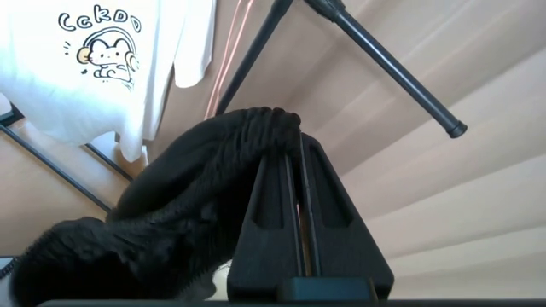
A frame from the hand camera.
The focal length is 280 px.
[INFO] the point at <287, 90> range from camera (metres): 0.745
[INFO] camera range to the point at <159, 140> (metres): 1.133
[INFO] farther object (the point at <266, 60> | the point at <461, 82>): point at <266, 60>
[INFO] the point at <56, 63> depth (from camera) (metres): 0.643
